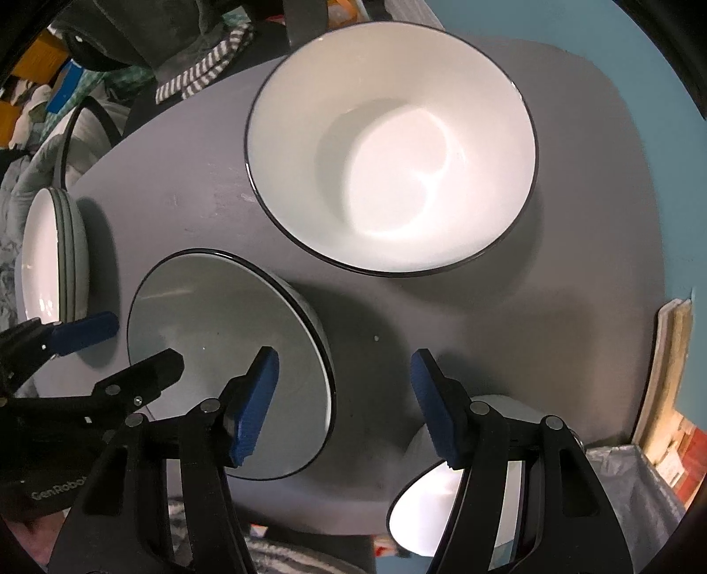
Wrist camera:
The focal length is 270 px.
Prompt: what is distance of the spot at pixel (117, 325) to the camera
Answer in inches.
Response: 7 in

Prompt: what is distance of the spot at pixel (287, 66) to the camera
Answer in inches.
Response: 3 in

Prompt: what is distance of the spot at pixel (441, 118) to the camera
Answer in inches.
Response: 5 in

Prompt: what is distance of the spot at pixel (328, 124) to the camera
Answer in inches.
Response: 5 in

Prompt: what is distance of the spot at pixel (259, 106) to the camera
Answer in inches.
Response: 3 in

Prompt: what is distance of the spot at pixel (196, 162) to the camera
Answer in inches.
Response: 6 in

